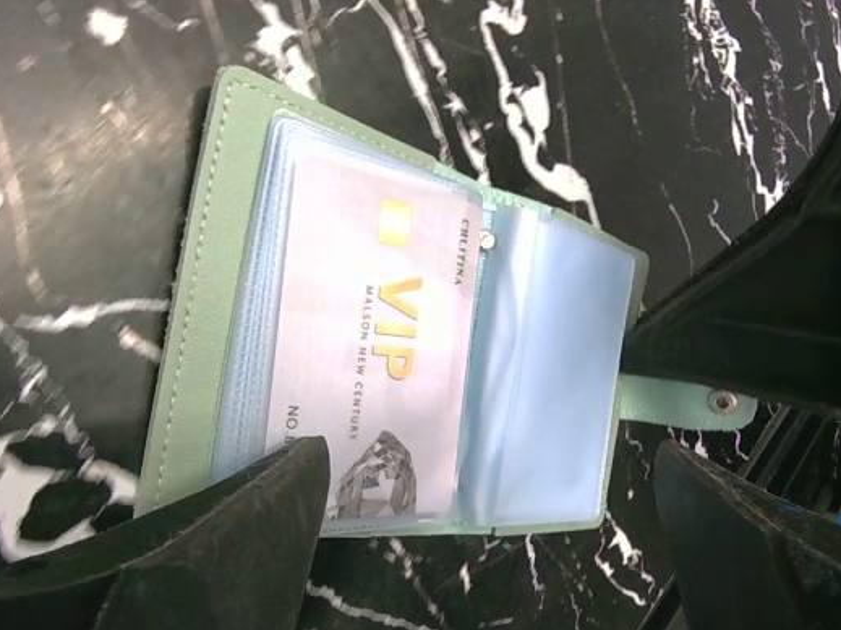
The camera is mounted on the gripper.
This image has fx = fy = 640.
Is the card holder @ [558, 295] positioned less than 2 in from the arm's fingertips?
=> nope
